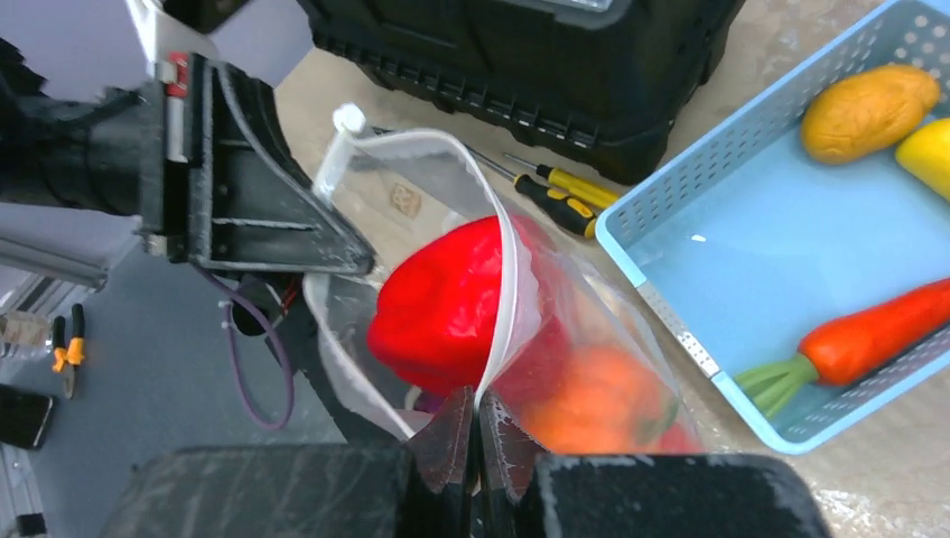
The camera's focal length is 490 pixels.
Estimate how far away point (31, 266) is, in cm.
65.8
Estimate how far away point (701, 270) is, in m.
0.42
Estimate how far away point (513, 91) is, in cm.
39.9
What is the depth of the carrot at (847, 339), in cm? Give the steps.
Actual span: about 4.2 cm
Edges: (837, 318), (865, 374)
Apparent span = sqrt((865 - 837)^2 + (374 - 318)^2) = 63 px
Distance from the camera = focal length * actual span / apparent span = 490 * 4.2 / 63 = 32.7 cm
